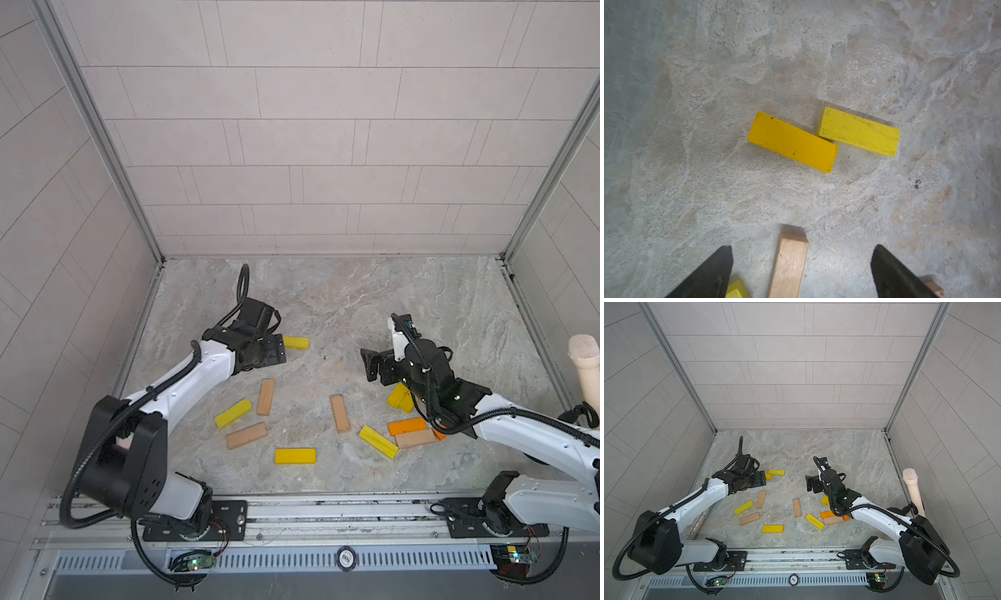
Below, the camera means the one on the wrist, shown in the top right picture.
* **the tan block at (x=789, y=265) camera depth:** 159 mm.
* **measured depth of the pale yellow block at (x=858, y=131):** 172 mm.
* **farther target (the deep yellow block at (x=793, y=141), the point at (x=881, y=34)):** The point at (x=881, y=34).
